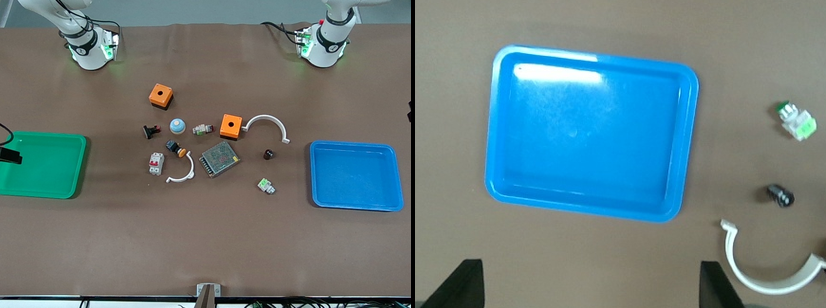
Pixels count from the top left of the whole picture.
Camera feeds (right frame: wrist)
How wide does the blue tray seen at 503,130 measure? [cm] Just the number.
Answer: 33.6
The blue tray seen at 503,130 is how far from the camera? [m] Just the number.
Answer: 0.627
